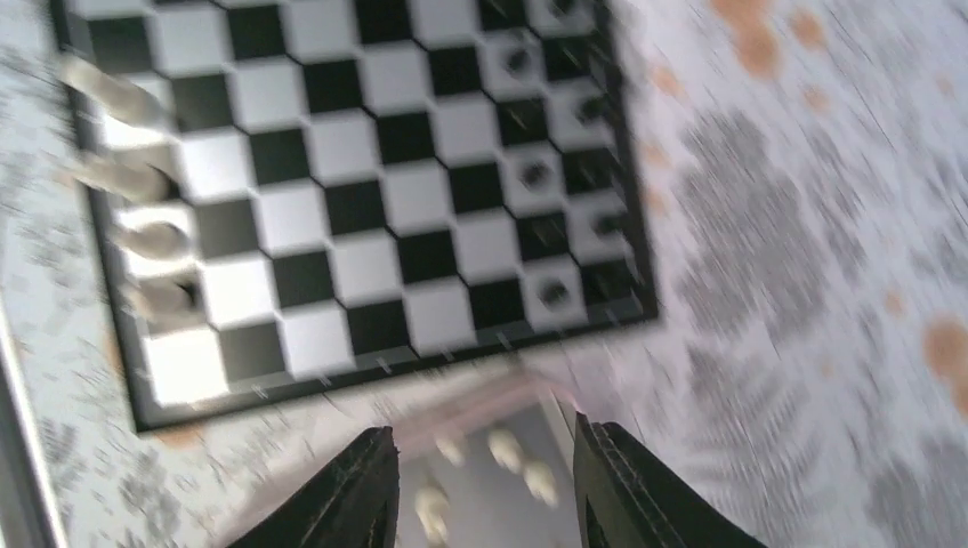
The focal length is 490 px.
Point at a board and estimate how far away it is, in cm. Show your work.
Pixel: (388, 143)
Edges: (93, 216), (624, 111)
Apparent size = √((624 − 93)² + (216 − 111)²) = 541 px
Real size ≈ 27.8 cm
Depth = focal length × real size / apparent size = 490 × 27.8 / 541 = 25.2 cm
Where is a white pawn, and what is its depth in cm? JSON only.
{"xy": [129, 103], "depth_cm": 22.6}
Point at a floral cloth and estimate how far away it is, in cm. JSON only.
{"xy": [788, 388], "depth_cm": 31.2}
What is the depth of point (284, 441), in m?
0.264
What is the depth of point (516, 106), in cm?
26.6
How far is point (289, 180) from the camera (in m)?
0.248
